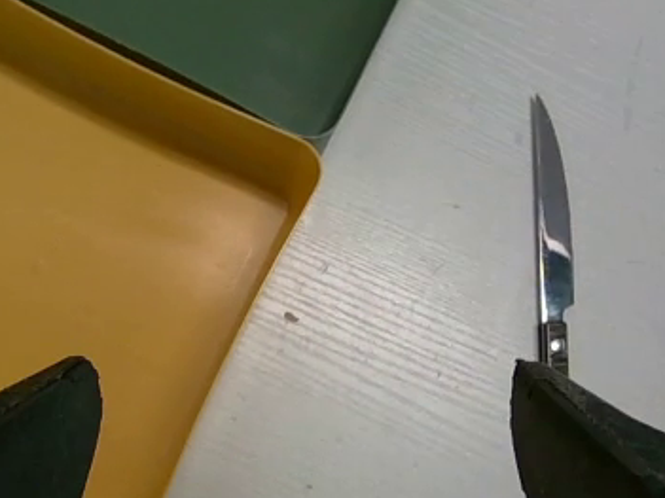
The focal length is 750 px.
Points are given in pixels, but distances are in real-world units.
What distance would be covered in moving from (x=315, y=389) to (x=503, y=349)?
0.096 m

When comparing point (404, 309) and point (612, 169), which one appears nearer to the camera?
point (404, 309)

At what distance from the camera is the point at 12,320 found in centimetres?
33.2

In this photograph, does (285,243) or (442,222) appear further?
(442,222)

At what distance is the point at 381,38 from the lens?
15.38 inches

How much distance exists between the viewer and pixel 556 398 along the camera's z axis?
0.118 meters

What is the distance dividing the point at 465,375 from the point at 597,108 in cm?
16.4

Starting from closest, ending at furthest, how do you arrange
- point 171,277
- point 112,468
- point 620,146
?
point 112,468 → point 171,277 → point 620,146

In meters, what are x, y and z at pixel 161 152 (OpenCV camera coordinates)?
(-0.082, -0.046, 0.359)

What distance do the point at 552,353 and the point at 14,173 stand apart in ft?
0.896

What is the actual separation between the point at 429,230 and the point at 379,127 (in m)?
0.058

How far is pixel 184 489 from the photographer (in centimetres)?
32.9

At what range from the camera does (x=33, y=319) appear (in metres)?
0.333

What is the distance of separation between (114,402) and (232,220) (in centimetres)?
10.0

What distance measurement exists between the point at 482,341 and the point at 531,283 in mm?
41

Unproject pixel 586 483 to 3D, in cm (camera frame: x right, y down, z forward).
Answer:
(3.6, 3.3, 10.3)

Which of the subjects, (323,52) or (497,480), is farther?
(323,52)

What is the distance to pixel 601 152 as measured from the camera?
40.0 cm

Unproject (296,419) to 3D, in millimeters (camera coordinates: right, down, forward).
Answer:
(-17, 80, 344)

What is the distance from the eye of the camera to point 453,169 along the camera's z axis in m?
0.383

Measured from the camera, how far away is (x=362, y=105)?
15.07 inches

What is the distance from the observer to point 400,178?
378 mm

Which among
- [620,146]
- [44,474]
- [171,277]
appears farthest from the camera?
[620,146]
